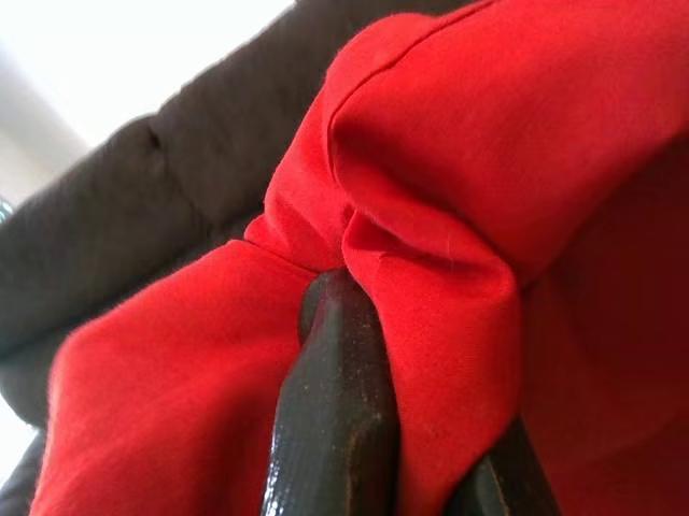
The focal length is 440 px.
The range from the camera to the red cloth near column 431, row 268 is 6.5 centimeters.
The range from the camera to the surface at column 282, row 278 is 11.1 centimeters.
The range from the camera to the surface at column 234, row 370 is 8.8 centimeters.
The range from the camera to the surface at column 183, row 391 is 8.4 centimeters.
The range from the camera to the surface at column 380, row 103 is 6.2 centimeters.
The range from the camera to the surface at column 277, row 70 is 53.0 centimeters.
